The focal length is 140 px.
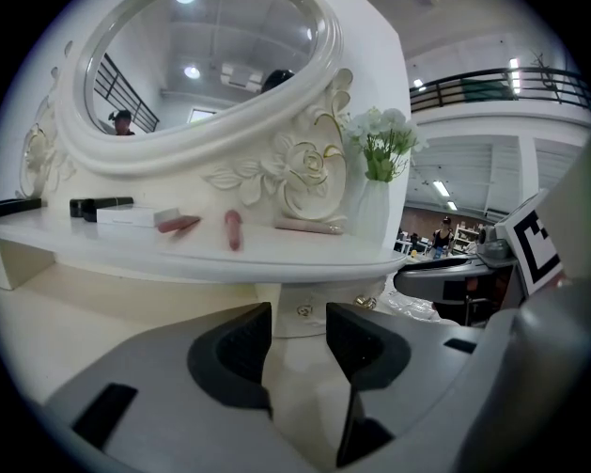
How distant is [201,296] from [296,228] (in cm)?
15.6

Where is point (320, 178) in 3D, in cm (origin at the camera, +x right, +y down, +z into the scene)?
(3.6, -8.4, 19.3)

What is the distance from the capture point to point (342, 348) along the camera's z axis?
7.1cm

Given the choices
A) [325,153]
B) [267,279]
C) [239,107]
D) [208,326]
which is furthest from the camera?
[325,153]

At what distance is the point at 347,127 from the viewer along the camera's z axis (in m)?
0.199

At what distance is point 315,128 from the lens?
18.4 centimetres

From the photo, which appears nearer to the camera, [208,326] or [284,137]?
[208,326]

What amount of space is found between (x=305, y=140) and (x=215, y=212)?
163mm

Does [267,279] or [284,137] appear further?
[284,137]

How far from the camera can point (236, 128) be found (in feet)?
0.443

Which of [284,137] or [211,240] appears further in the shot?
[284,137]

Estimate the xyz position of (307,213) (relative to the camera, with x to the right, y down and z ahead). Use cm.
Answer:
(1.9, -3.5, 21.8)

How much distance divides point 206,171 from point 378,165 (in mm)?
278

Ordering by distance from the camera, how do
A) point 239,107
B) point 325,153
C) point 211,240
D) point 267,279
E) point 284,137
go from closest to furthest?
point 267,279, point 211,240, point 239,107, point 284,137, point 325,153

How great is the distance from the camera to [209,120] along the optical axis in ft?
0.393

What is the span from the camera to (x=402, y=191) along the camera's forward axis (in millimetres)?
400

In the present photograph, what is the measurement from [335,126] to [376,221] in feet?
0.605

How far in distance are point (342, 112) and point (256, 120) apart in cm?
16.3

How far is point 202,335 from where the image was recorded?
0.156ft

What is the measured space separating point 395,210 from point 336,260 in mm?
424

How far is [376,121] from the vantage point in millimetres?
176

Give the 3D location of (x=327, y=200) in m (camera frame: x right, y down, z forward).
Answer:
(0.053, -0.059, 0.227)

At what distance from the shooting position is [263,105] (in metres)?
0.137
